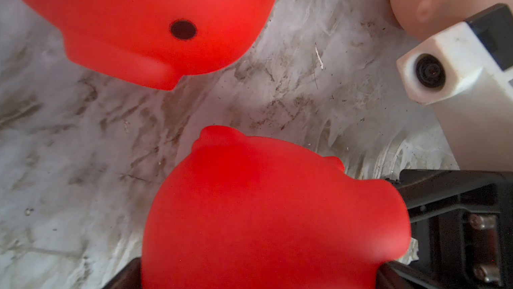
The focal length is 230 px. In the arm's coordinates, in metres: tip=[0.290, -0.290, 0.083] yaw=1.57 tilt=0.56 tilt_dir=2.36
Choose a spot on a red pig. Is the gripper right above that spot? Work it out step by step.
Red pig: pixel (271, 215)
Spot straight below the gripper: (258, 267)
Gap right in the picture ≈ -0.003 m
Gap up in the picture ≈ 0.028 m
Picture right, in the arm's axes = (cos(yaw), sin(yaw)) = (cos(1.57), sin(1.57)) = (0.001, 1.000)
Picture up, in the arm's axes = (-sin(yaw), cos(yaw)) = (-1.000, 0.001)
Move = gap right * picture right + gap up * picture up = -0.003 * (0.001, 1.000) + 0.028 * (-1.000, 0.001) = (-0.028, -0.003) m
Target = tip + move = (0.290, -0.290) + (-0.028, -0.003) = (0.262, -0.293) m
Length of the move = sqrt((-0.028)^2 + (-0.003)^2) = 0.028 m
Lined up (within 0.02 m)? 0.028 >= 0.02, so no
